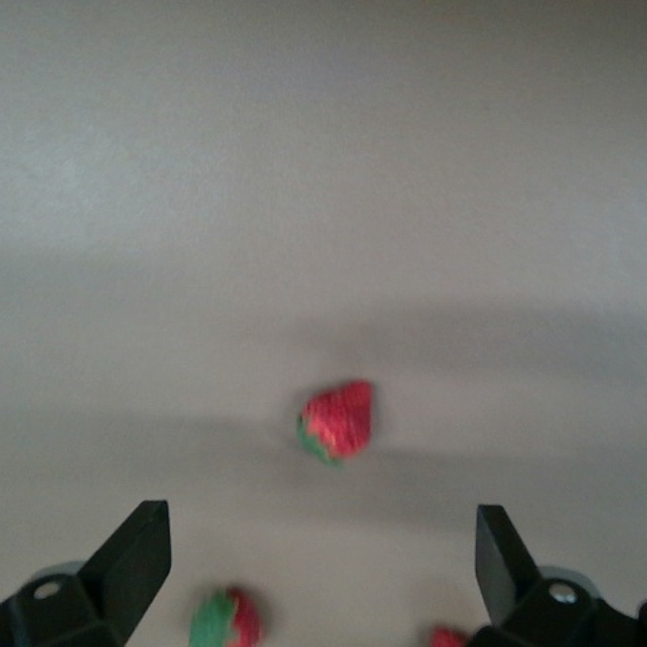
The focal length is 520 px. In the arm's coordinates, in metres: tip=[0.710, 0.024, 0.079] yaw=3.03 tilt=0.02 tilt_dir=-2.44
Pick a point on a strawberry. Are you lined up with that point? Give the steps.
Strawberry: pixel (336, 417)
Going straight down, the gripper lands at: (333, 456)
Gap right in the image ≈ 0.001 m
Gap up in the image ≈ 0.016 m
Image right, in the arm's axes = (cos(yaw), sin(yaw)) = (cos(3.03), sin(3.03)) = (-0.994, 0.111)
Image up, in the arm's axes = (-sin(yaw), cos(yaw)) = (-0.111, -0.994)
Move = gap right * image right + gap up * image up = 0.001 * (-0.994, 0.111) + 0.016 * (-0.111, -0.994) = (-0.003, -0.016) m
Goal = tip + move = (0.710, 0.024) + (-0.003, -0.016) = (0.707, 0.008) m
Length of the move = sqrt((-0.003)^2 + (-0.016)^2) = 0.016 m
Lined up (within 0.02 m)? 0.016 < 0.02, so yes
